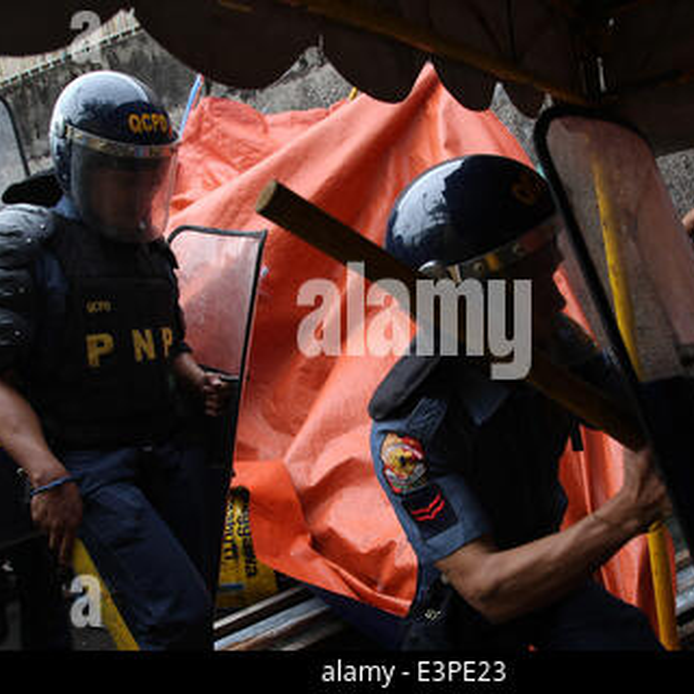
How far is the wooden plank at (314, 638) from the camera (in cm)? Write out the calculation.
Edges: (282, 650), (342, 625)
Real size ≈ 28.9 cm
Apparent size = √((342 - 282)² + (650 - 625)²) = 65 px
Focal length ≈ 730 px
Depth = focal length · real size / apparent size = 730 · 28.9 / 65 = 324.6 cm
